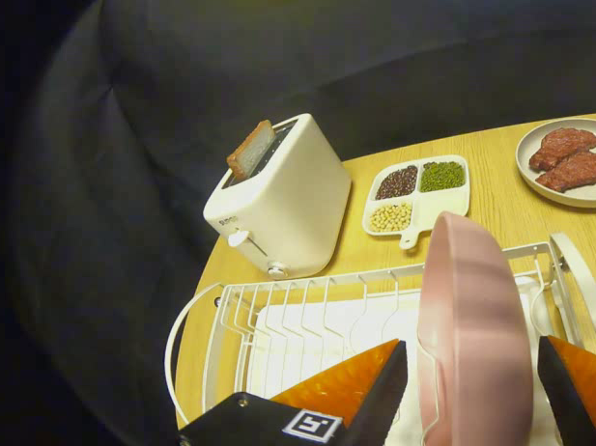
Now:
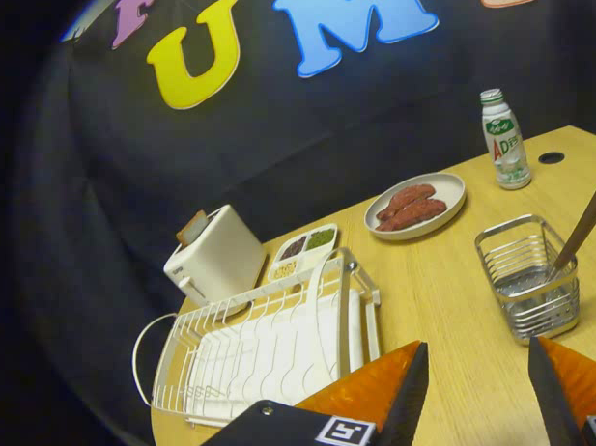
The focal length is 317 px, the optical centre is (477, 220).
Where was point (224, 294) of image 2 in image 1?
[300, 255]
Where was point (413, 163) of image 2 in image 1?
[558, 97]
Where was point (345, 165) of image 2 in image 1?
[473, 84]
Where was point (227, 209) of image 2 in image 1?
[305, 123]
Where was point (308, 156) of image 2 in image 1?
[426, 65]
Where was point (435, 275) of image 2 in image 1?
out of view
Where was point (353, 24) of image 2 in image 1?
out of view
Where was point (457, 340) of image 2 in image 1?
out of view
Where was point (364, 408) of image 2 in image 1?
on the gripper
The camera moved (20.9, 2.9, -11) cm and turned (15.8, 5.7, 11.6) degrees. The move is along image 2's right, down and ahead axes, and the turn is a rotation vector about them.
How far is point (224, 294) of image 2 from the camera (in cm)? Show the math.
Match in image 1: (300, 255)
Lens distortion: too large to triangulate
Depth ≈ 39.4 cm
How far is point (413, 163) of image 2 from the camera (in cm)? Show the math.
Match in image 1: (558, 97)
Lens distortion: too large to triangulate
Depth ≈ 75.0 cm
